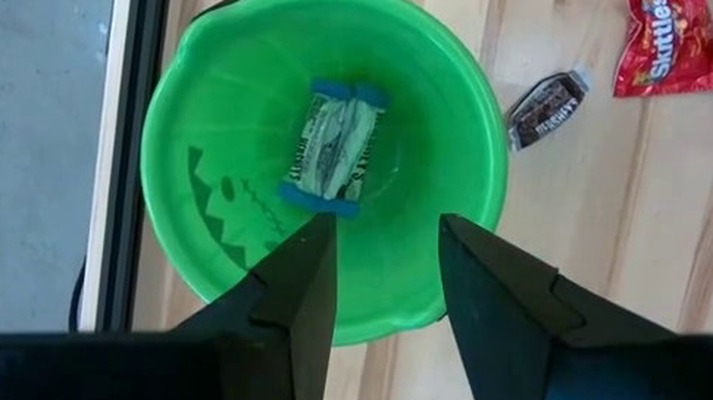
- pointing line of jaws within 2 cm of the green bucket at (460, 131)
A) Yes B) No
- B
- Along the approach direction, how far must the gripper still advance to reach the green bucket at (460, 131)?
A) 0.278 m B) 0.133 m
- B
